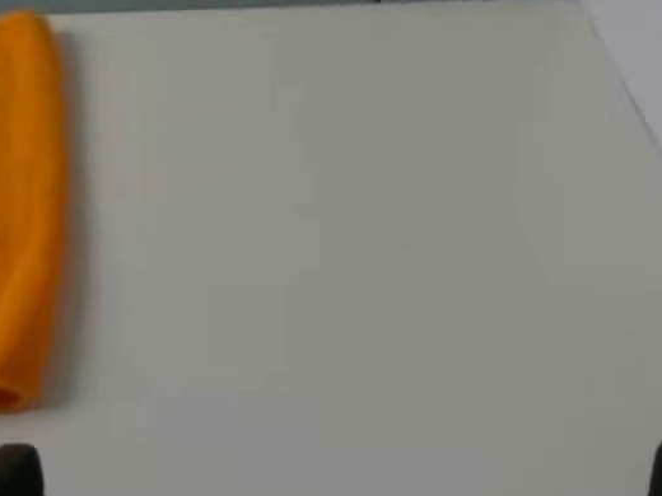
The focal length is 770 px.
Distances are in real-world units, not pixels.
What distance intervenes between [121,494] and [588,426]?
0.241 metres

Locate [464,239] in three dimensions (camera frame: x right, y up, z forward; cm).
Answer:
(8.4, 0.5, 49.0)

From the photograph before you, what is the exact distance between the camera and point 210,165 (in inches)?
20.32

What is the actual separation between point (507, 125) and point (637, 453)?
0.252 m

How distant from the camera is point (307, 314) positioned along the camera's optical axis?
44.5 centimetres

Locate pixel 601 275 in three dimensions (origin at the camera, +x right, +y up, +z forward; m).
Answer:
(0.165, -0.017, 0.478)

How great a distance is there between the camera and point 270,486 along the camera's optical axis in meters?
0.379

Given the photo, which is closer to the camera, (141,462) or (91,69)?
(141,462)

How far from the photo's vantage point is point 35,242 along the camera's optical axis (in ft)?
1.510

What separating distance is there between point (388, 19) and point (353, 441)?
1.220 feet

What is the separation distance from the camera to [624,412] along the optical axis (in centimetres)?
41.9

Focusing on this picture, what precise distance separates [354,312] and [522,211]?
140 millimetres

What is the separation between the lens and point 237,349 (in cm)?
42.7

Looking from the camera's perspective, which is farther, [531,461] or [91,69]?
[91,69]

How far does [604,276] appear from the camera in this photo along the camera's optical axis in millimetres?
477

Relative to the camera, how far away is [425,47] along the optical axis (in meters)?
0.615

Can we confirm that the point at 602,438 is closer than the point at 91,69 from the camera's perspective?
Yes

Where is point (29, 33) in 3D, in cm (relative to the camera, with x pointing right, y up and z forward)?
(-22.6, 16.1, 59.1)

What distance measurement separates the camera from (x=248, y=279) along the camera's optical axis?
0.458m

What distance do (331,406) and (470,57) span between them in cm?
32.6

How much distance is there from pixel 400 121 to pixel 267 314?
192 mm
